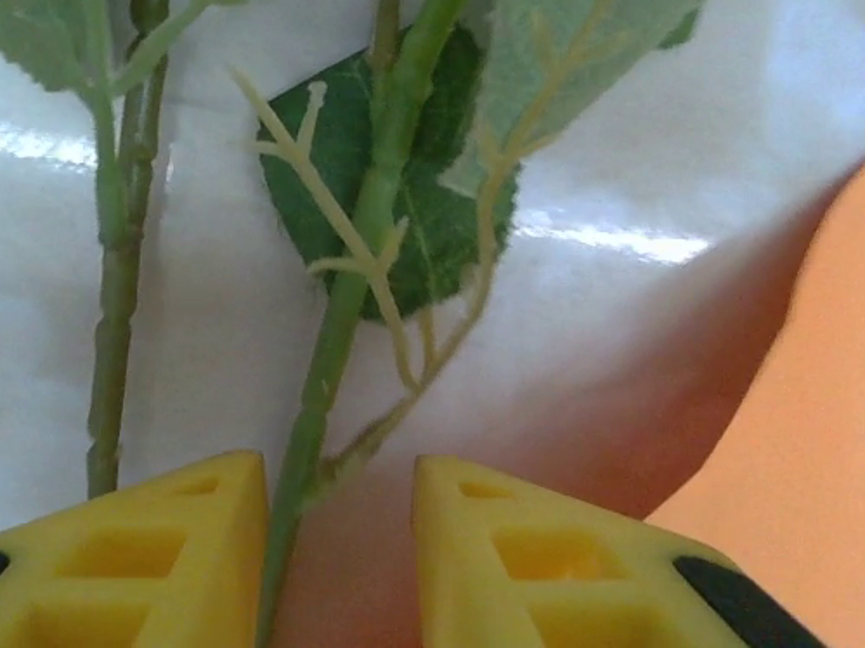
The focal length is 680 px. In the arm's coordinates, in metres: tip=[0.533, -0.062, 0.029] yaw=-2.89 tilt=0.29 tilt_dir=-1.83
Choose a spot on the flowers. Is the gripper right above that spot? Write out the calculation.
Flowers: pixel (387, 163)
Where the gripper would land: (331, 450)
Error right in the picture: about 0.007 m
Error up in the picture: about 0.044 m
Picture right, in the arm's axes = (cos(yaw), sin(yaw)) = (cos(-2.89), sin(-2.89)) = (-0.969, -0.249)
Picture up, in the arm's axes = (-sin(yaw), cos(yaw)) = (0.249, -0.969)
Move = error right * picture right + error up * picture up = 0.007 * (-0.969, -0.249) + 0.044 * (0.249, -0.969) = (0.004, -0.044) m
Target = tip + move = (0.533, -0.062) + (0.004, -0.044) = (0.537, -0.106) m
Distance to move = sqrt(0.004^2 + (-0.044)^2) = 0.044 m
Lined up (within 0.02 m)? 0.044 >= 0.02, so no
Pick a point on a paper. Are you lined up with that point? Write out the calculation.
Paper: pixel (832, 388)
Where the gripper would land: (331, 450)
Error right in the picture: about 0.085 m
Error up in the picture: about 0.006 m
Picture right, in the arm's axes = (cos(yaw), sin(yaw)) = (cos(-2.89), sin(-2.89)) = (-0.969, -0.249)
Picture up, in the arm's axes = (-sin(yaw), cos(yaw)) = (0.249, -0.969)
Move = error right * picture right + error up * picture up = 0.085 * (-0.969, -0.249) + 0.006 * (0.249, -0.969) = (-0.081, -0.027) m
Target = tip + move = (0.533, -0.062) + (-0.081, -0.027) = (0.452, -0.089) m
Distance to move = sqrt((-0.081)^2 + (-0.027)^2) = 0.085 m
Lined up (within 0.02 m)? 0.085 >= 0.02, so no
